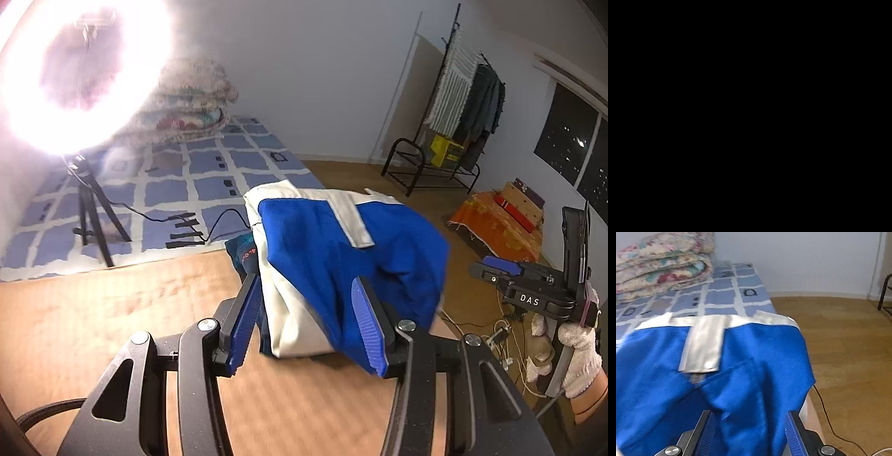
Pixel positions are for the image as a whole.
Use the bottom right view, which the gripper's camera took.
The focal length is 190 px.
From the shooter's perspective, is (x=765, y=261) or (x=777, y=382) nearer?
(x=777, y=382)

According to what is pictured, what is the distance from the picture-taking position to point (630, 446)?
16.2cm

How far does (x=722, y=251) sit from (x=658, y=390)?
1198 mm

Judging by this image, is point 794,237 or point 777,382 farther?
point 794,237

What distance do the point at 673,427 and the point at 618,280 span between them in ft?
2.959

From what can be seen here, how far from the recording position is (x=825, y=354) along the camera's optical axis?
0.886 m

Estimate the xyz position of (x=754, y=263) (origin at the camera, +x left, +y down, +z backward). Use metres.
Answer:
(-0.005, -0.586, -1.271)

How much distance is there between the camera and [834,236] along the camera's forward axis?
124.3 centimetres

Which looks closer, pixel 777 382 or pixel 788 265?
pixel 777 382

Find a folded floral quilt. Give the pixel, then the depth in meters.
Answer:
[656, 265], 0.749 meters

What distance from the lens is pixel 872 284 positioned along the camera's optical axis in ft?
4.868

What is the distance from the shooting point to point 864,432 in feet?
1.779

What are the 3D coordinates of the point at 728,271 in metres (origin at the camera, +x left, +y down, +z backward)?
(0.139, -0.416, -1.010)

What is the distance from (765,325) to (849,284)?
5.031 feet

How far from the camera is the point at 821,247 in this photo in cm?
127.5

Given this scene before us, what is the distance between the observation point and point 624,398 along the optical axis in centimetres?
19.4

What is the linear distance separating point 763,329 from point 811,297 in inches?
48.69

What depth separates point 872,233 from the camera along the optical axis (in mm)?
1234
